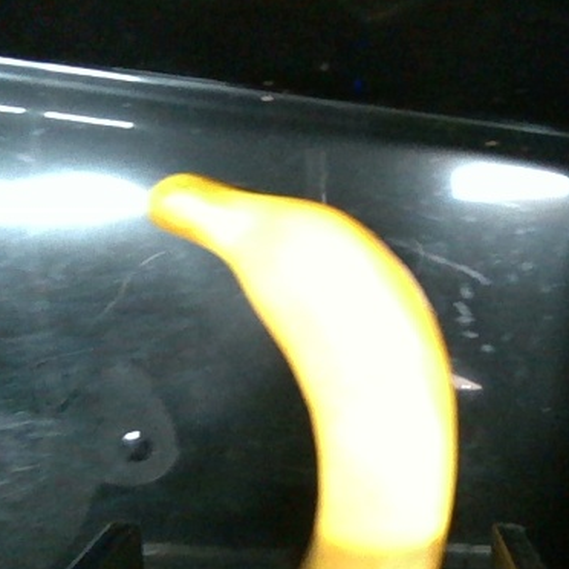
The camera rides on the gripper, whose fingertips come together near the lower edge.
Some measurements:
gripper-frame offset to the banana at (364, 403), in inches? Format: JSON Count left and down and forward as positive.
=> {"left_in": -1, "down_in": -2, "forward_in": -1}
